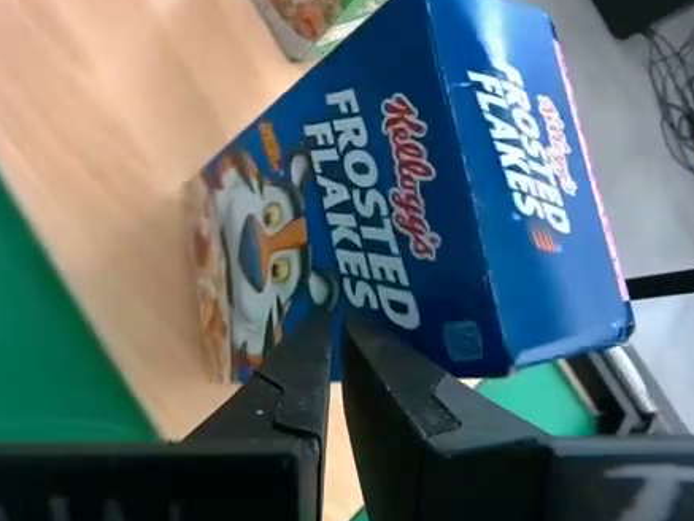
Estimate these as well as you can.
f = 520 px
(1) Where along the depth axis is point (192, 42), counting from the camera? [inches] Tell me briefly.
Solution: The depth of point (192, 42) is 8.1 inches.
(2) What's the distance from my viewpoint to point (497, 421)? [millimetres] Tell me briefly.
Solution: The z-distance from the camera to point (497, 421) is 65 millimetres.
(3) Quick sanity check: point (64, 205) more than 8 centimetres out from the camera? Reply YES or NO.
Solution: YES
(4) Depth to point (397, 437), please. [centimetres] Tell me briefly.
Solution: From where the picture was taken, point (397, 437) is about 6.9 centimetres away.
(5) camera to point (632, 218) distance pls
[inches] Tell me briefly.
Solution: Point (632, 218) is at a depth of 76.5 inches.
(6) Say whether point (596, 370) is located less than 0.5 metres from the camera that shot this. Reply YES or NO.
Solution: YES
